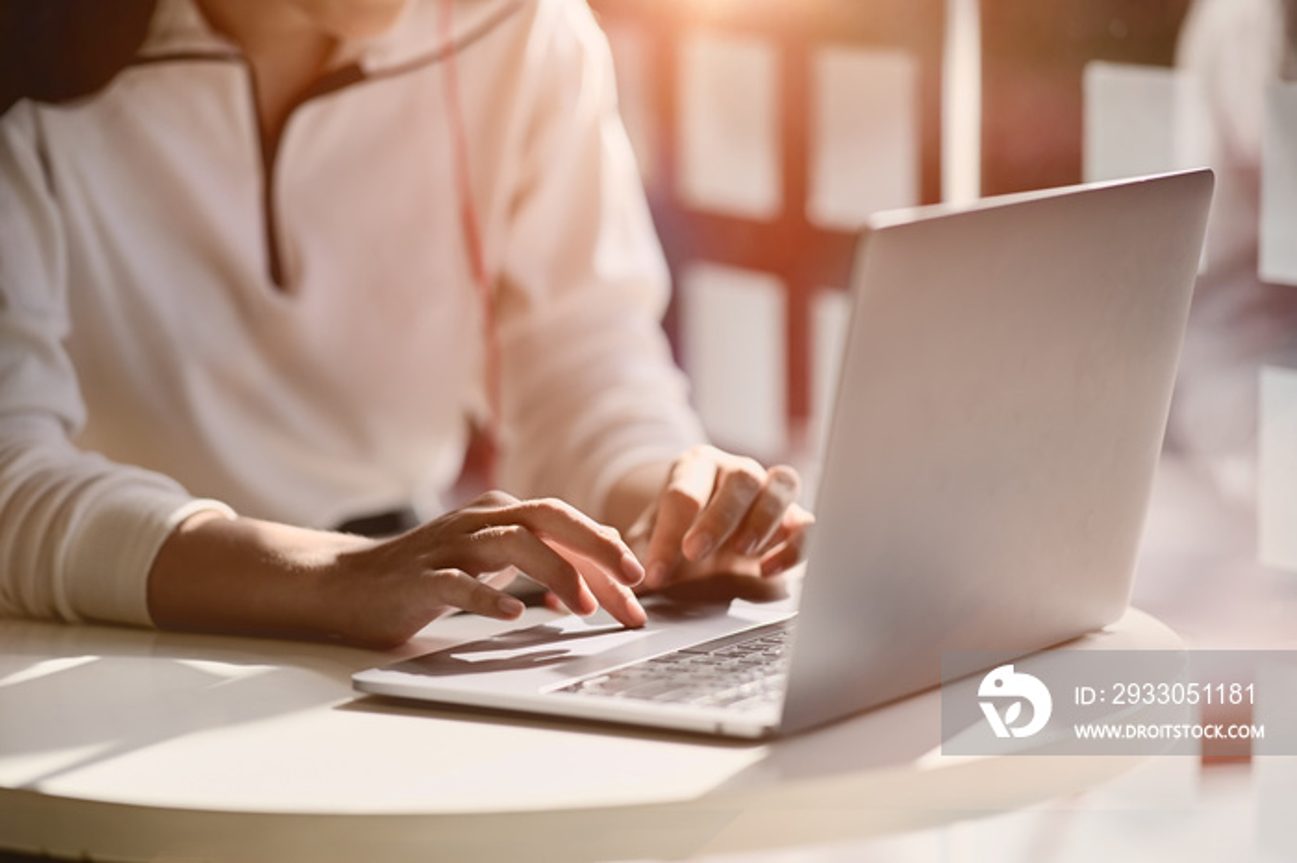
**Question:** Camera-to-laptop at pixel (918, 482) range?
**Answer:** Maybe 1044 mm.

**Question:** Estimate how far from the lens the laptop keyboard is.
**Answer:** 1130 mm from the camera.

